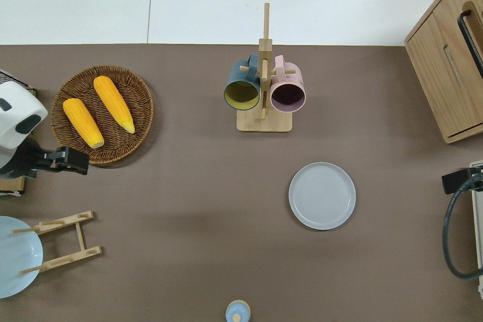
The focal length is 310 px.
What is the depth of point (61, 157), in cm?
48.3
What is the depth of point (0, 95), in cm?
39.7
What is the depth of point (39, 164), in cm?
48.4
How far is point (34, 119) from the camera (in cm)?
40.8
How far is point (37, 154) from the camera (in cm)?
45.9
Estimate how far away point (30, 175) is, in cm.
55.6
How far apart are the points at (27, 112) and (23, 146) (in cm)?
6.1
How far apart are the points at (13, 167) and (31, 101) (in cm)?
9.9
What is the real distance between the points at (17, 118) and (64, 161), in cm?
10.3
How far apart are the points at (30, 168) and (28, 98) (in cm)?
11.1
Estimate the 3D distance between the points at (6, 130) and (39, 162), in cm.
10.5
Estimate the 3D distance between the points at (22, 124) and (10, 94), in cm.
4.4
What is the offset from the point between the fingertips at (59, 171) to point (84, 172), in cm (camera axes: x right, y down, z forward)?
5.0, 0.1, -0.6
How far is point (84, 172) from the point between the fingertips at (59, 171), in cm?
5.0
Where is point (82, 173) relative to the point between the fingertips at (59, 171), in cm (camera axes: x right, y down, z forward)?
5.0, 0.3, -1.3
